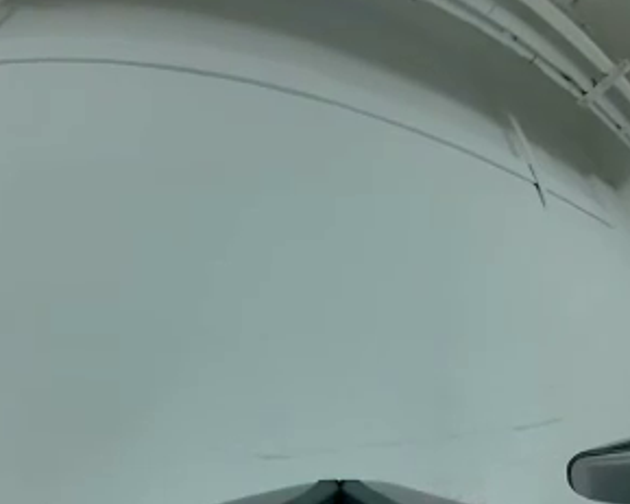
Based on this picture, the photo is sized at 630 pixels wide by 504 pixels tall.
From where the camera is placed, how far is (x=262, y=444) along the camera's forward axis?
0.539 m

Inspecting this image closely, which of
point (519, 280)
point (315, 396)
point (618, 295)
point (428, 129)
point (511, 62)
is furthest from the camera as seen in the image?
point (511, 62)

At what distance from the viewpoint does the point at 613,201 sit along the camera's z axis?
77.23 inches

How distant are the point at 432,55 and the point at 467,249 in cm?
128.2

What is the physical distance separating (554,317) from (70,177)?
152.7 cm

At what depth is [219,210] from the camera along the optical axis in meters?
0.755

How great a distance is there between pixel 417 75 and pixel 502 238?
89.0 centimetres

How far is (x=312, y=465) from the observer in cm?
54.5

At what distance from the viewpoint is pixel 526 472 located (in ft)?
2.238

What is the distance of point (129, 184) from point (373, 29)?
1481mm

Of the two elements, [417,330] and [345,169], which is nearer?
[417,330]

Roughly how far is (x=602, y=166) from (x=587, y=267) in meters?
1.598

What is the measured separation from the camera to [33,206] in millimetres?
611

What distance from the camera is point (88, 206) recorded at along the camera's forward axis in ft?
2.145

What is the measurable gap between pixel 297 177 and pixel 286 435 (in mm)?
630

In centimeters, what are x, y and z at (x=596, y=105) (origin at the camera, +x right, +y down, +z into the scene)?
(158.1, -93.9, 154.2)

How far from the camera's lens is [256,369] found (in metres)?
0.607

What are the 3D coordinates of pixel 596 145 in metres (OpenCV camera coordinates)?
(2.275, -1.010, 2.244)

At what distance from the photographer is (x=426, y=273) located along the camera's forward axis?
0.883 meters

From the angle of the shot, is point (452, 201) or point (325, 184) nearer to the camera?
point (325, 184)

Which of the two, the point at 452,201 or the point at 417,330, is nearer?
the point at 417,330

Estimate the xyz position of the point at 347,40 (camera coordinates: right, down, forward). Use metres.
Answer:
(0.134, -0.953, 1.414)

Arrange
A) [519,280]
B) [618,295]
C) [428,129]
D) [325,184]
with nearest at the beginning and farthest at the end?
1. [325,184]
2. [519,280]
3. [428,129]
4. [618,295]
